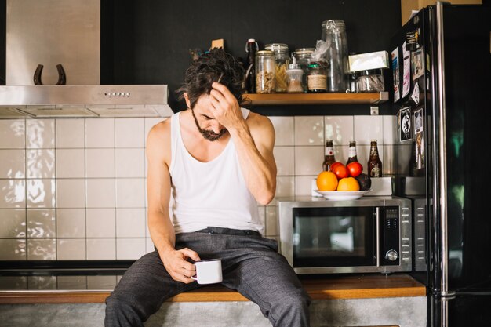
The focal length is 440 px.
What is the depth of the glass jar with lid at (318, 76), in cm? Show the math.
Edges: (317, 61), (317, 92)
Actual size ≈ 14.3 cm
Size in pixels = 92 - 61 = 31 px
Distance from the camera = focal length * actual size / size in pixels = 440 * 14.3 / 31 = 203.0 cm
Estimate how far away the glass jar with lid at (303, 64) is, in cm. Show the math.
Edges: (310, 47), (304, 91)
Actual size ≈ 21.9 cm
Size in pixels = sqrt((310 - 304)^2 + (91 - 47)^2) = 44 px
Distance from the camera = focal length * actual size / size in pixels = 440 * 21.9 / 44 = 219.0 cm
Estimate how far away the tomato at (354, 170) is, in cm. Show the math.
Edges: (346, 168), (362, 168)
Actual size ≈ 7.3 cm
Size in pixels = 362 - 346 = 16 px
Distance from the camera = focal length * actual size / size in pixels = 440 * 7.3 / 16 = 200.8 cm
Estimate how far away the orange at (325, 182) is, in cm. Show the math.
Edges: (315, 181), (338, 181)
Actual size ≈ 9.5 cm
Size in pixels = 338 - 315 = 23 px
Distance from the camera = focal length * actual size / size in pixels = 440 * 9.5 / 23 = 181.7 cm
